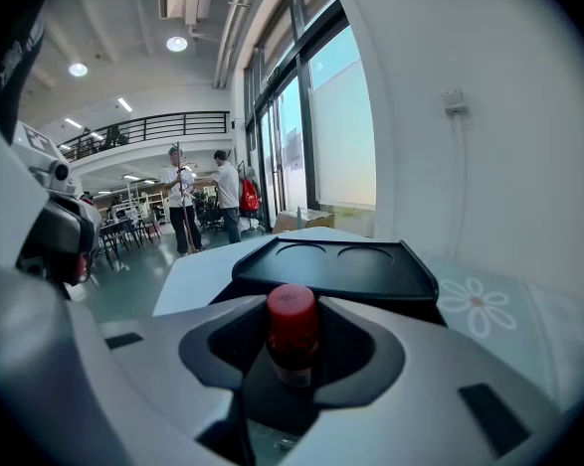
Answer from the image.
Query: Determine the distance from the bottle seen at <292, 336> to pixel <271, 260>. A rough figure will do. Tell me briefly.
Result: About 6 in.
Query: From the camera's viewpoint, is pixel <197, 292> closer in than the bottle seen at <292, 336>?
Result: no
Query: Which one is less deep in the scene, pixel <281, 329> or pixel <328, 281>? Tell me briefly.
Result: Pixel <281, 329> is closer.
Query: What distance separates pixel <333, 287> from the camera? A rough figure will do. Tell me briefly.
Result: About 6 in.
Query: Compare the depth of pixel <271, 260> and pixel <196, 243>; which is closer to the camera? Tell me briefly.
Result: Pixel <271, 260> is in front.
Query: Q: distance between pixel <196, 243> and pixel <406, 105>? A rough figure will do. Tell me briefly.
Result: My estimate is 114 in.
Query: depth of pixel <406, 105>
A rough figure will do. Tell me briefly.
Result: It's about 16 in away.
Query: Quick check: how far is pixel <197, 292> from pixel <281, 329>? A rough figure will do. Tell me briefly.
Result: About 10 in apart.
